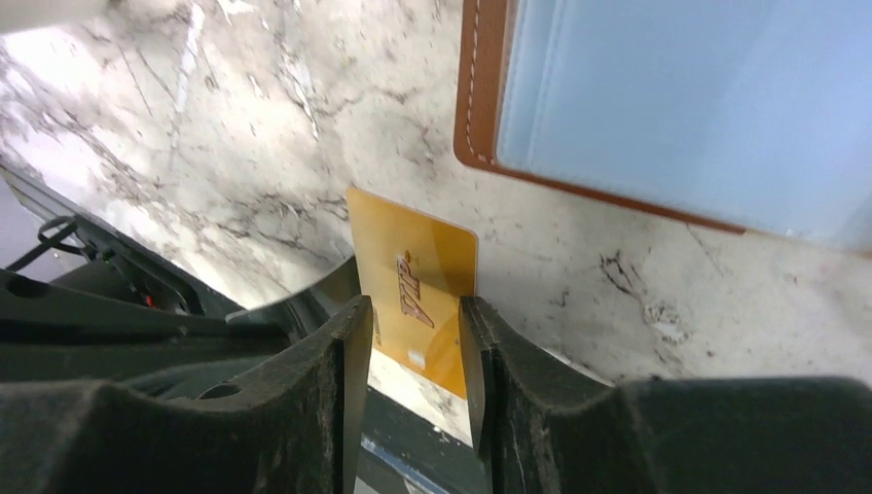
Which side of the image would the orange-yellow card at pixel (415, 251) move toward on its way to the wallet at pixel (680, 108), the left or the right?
right
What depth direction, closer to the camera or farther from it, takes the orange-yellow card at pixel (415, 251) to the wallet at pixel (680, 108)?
closer
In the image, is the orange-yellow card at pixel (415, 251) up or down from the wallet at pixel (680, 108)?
down
